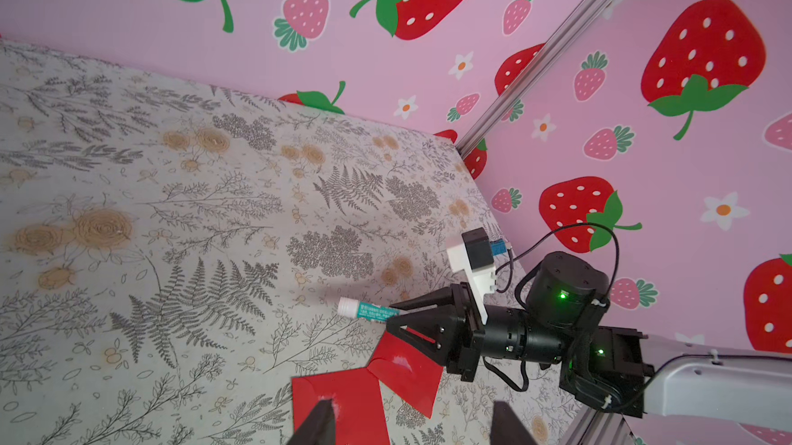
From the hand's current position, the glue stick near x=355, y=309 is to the left.
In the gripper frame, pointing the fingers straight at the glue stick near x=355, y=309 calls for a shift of 0.072 m to the left and 0.125 m down.
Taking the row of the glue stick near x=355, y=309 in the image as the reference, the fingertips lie below it.
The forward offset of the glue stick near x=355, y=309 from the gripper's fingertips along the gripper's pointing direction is 0.201 m.
